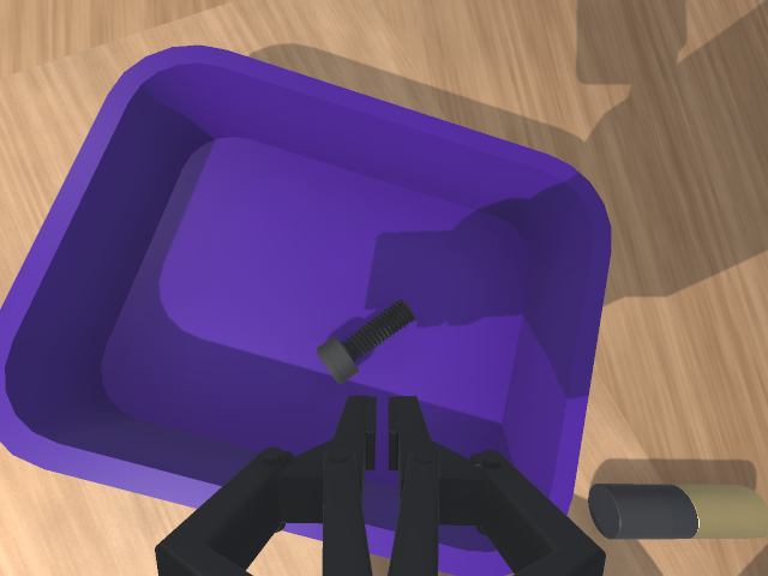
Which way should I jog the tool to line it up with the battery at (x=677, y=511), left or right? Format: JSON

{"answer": "right"}

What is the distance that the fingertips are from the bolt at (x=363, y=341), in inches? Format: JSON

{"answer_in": 1.9}

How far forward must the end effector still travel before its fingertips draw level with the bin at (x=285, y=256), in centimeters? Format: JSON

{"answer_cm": 7.1}

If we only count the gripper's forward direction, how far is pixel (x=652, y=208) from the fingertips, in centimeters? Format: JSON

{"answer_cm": 10.8}

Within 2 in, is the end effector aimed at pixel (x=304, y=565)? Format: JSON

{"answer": false}

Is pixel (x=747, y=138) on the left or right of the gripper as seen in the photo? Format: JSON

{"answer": "right"}

